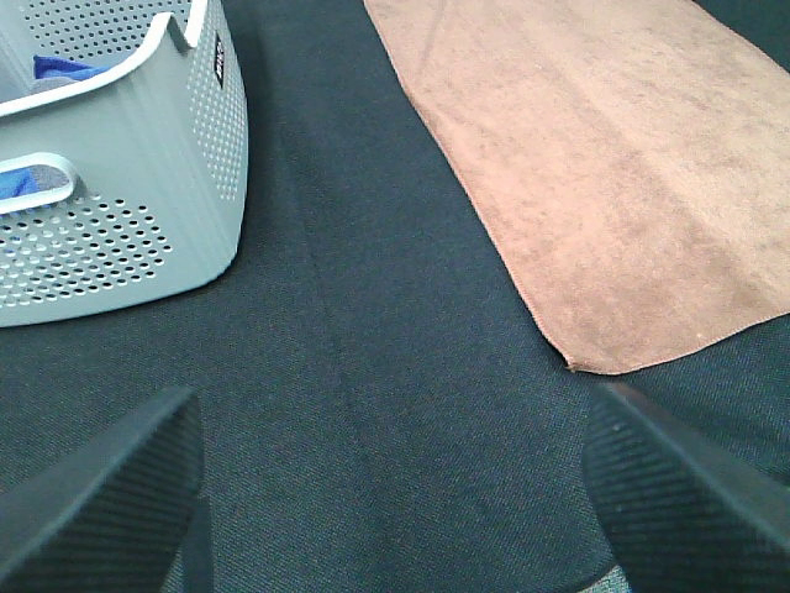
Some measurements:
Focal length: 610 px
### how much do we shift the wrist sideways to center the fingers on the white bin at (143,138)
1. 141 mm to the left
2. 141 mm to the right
1. 141 mm to the left

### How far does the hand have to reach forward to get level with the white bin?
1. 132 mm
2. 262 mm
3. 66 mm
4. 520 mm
2. 262 mm

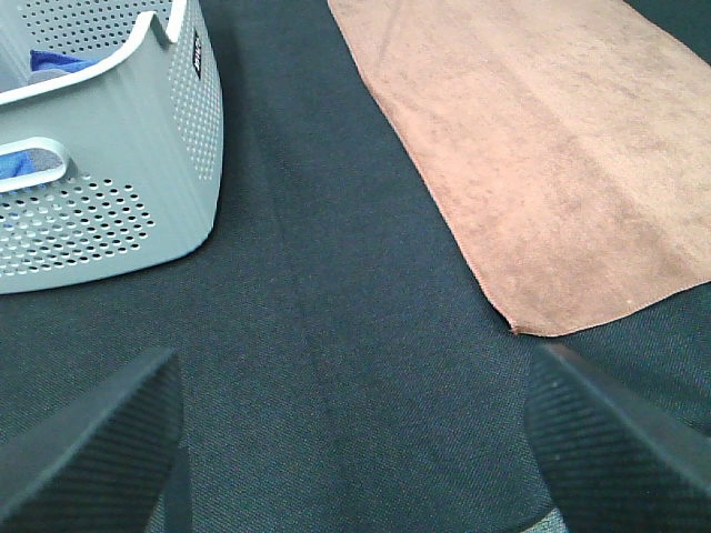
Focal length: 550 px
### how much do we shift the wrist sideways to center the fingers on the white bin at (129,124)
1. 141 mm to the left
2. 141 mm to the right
1. 141 mm to the left

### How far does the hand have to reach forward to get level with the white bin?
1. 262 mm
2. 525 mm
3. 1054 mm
1. 262 mm

